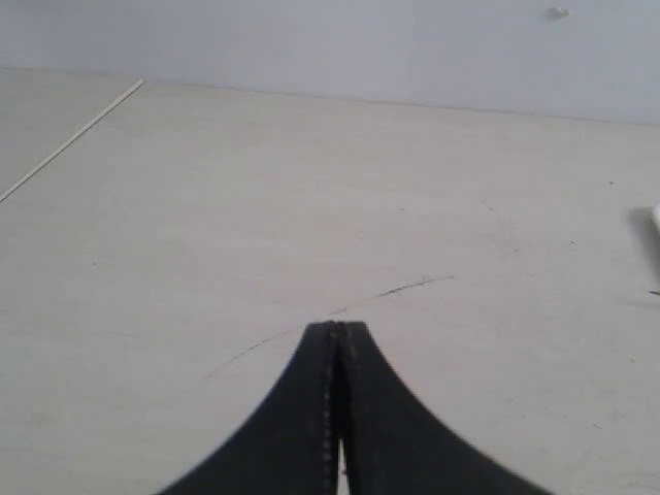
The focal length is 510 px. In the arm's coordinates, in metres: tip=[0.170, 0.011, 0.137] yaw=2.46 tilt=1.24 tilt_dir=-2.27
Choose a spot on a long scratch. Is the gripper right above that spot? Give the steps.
Long scratch: at (413, 286)
Spot straight below the gripper: below the image
Offset right in the image ≈ 0.075 m
Offset up in the image ≈ 0.196 m
Image right, in the arm's axes = (cos(yaw), sin(yaw)) = (cos(2.46), sin(2.46)) = (-0.777, 0.630)
Image up, in the arm's axes = (-sin(yaw), cos(yaw)) = (-0.630, -0.777)
Move = offset right × image right + offset up × image up = 0.075 × (-0.777, 0.630) + 0.196 × (-0.630, -0.777) = (-0.182, -0.105) m
Goal = tip + move = (0.170, 0.011) + (-0.182, -0.105) = (-0.012, -0.094) m
Length of the move = √((-0.182)² + (-0.105)²) = 0.210 m
Lined up (within 0.02 m)? 0.210 ≥ 0.02, so no
